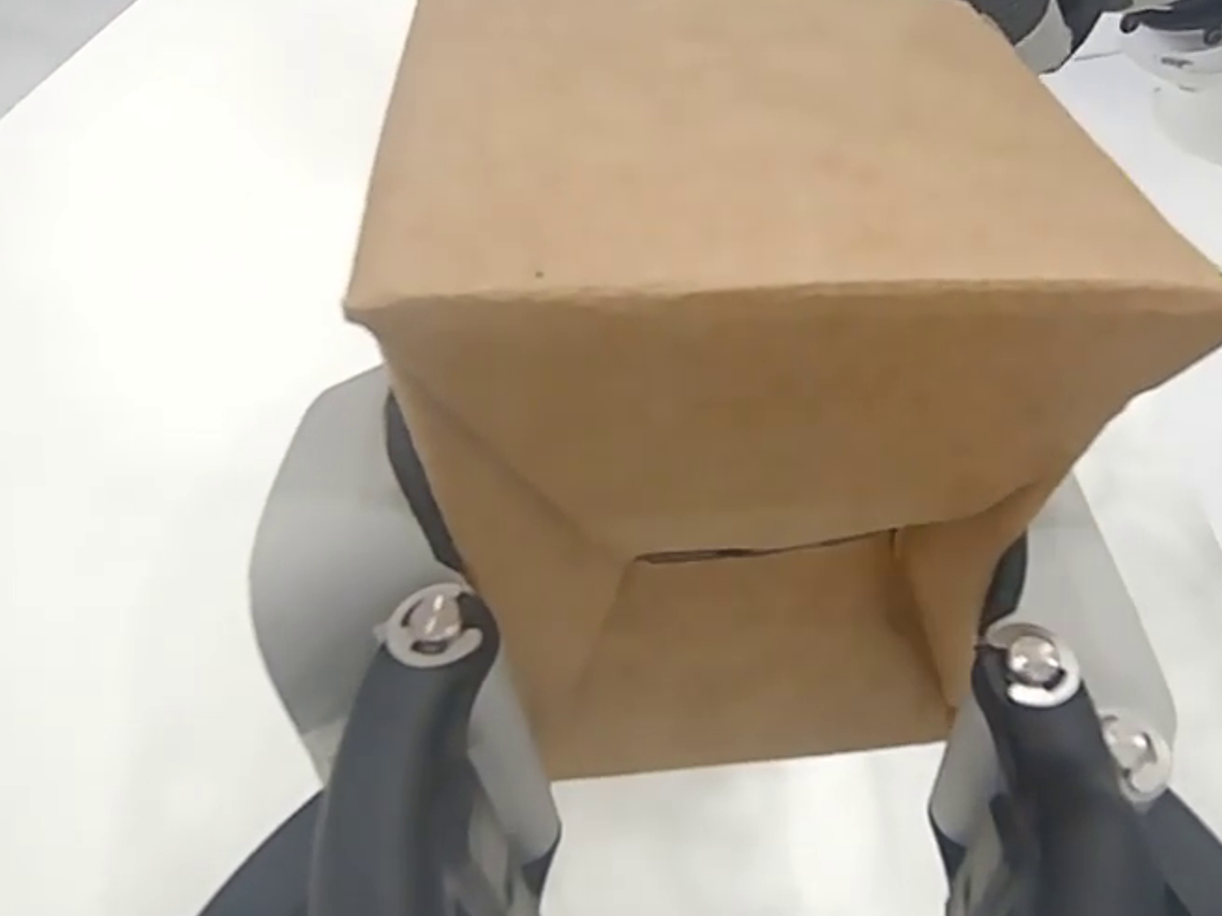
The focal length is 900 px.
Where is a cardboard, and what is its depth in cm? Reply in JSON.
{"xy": [745, 301], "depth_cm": 7.0}
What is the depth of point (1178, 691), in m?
0.35
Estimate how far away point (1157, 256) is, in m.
0.08
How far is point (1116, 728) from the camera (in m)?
0.09
